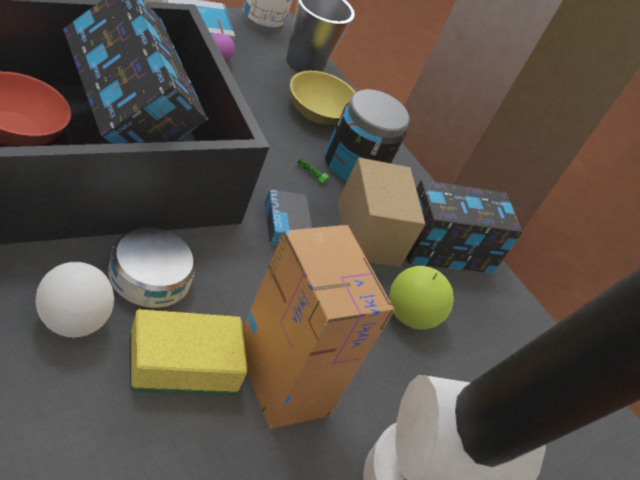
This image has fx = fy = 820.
**Does the bowl at 320,96 appear deeper in the image than the ball at 74,299?**
yes

**Between the spot at 482,162 and the bolt at 313,171, which is nearer the lens?**
the bolt at 313,171

**The spot at 310,435 or the spot at 566,148: which one is farther away from the camera?**
the spot at 566,148

**Compare the depth of the jar at 366,132 and the spot at 435,169; which is closer to the camera?**
the jar at 366,132

**Ranking the spot at 358,152 and the spot at 37,387 by distance from the camera, which comes out farther?**
the spot at 358,152

